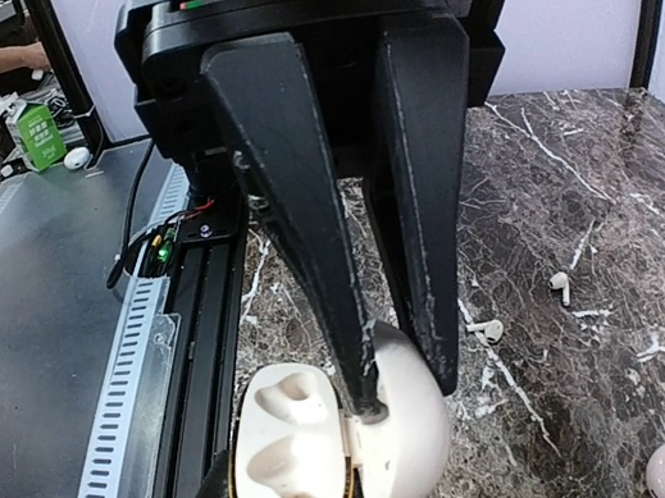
To line the tool tip up with the small white plastic charging case at pixel (297, 448), do you move up or down in the image?
up
Work out how far the small white plastic charging case at pixel (297, 448) is from the camera's viewpoint.
79 mm
